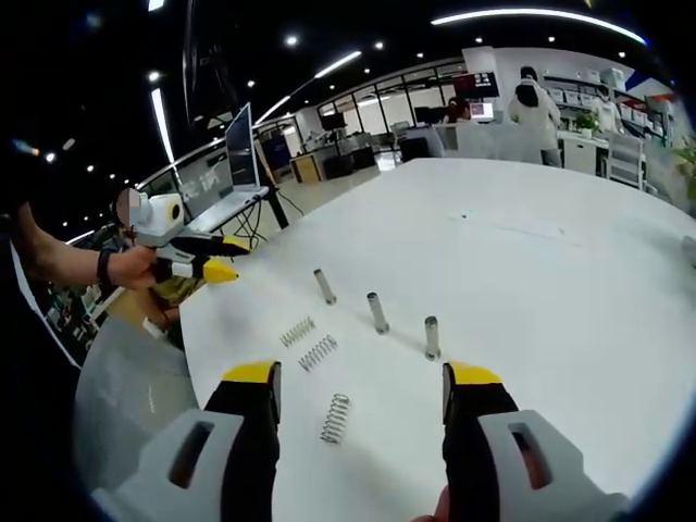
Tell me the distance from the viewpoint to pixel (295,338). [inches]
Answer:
11.9 inches
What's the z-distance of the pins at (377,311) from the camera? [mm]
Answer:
254 millimeters
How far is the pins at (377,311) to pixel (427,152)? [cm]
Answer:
463.5 centimeters
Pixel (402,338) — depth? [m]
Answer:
0.258 meters
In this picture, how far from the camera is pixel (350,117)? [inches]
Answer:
199.9 inches
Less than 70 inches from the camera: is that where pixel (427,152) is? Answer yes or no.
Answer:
No
